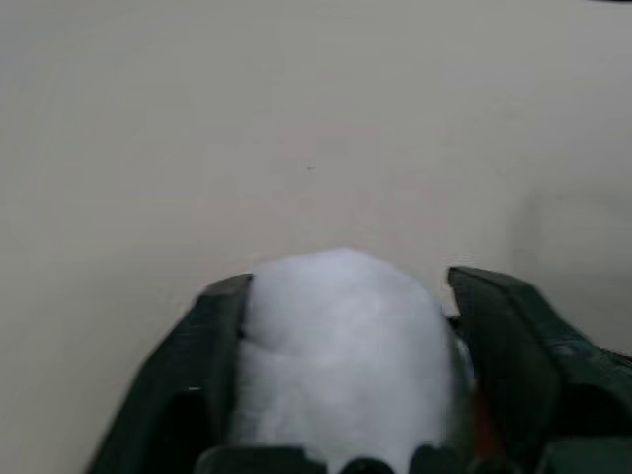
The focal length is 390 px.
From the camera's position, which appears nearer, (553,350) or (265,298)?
(553,350)

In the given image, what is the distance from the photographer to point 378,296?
86 mm

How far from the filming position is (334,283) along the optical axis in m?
0.089

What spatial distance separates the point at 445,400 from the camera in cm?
7.6

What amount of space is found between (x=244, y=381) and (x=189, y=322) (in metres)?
0.016

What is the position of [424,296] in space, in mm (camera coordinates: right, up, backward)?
(25, -13, -91)

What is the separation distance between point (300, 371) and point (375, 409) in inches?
0.59

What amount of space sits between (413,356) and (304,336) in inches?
0.87

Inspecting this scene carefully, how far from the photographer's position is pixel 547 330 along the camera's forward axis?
65 mm

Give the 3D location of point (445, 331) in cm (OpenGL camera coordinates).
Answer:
(2.9, -2.0, -8.6)

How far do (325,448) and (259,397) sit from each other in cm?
1.6

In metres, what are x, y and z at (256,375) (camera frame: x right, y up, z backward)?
(-0.011, -0.026, -0.074)

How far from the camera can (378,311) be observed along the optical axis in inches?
3.25

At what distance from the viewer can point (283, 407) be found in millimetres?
69

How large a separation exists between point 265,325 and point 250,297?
0.010 metres

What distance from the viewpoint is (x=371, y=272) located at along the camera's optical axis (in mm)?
94

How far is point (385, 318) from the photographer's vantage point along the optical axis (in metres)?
0.081

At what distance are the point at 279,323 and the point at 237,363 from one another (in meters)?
0.012

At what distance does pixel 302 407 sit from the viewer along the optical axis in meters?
0.068
